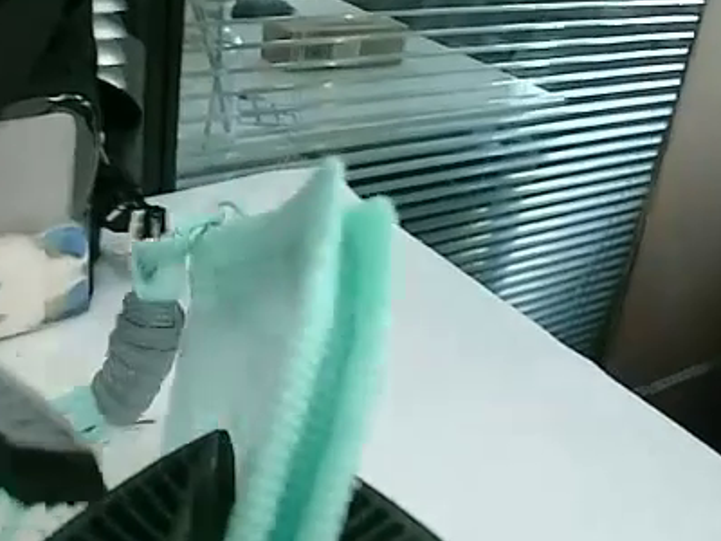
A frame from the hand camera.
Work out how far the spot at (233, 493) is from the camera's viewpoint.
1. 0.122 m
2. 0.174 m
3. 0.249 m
1

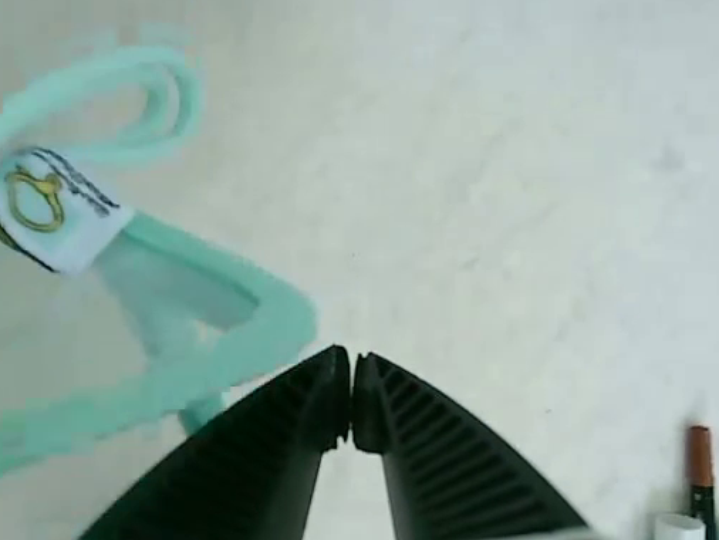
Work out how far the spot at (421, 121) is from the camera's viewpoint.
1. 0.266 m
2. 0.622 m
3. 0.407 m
1

